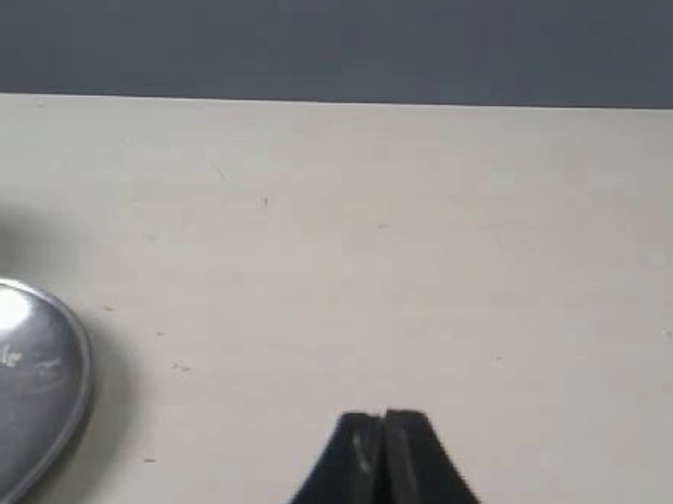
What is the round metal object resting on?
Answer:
The round metal object is on the pale tabletop.
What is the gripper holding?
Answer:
Nothing visible
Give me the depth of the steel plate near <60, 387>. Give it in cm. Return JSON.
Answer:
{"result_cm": 36.7}
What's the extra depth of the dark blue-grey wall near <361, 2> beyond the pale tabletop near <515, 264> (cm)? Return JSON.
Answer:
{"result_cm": 36.0}
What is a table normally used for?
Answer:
It gives a flat surface for putting things on.
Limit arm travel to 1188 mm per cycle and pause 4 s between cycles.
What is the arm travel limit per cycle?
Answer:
1188 mm
